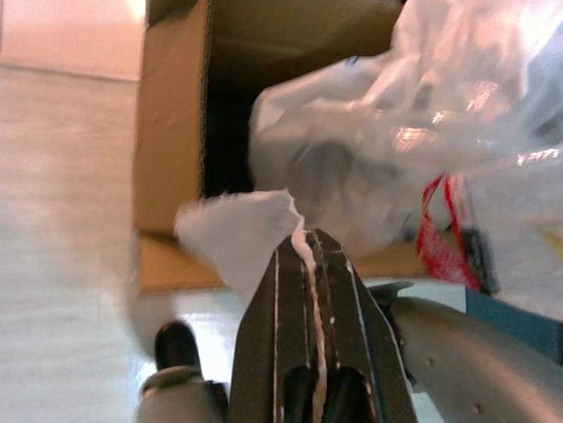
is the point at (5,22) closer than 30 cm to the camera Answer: no
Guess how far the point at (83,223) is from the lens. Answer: 62.2 cm
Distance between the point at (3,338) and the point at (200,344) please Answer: 28.7 cm
